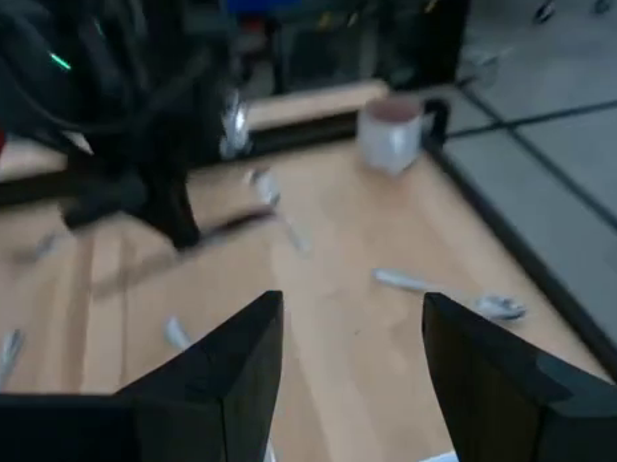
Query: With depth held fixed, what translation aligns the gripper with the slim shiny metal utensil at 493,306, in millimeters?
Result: 194 millimetres right / 194 millimetres down
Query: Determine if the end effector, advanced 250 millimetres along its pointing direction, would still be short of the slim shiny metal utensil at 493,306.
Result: yep
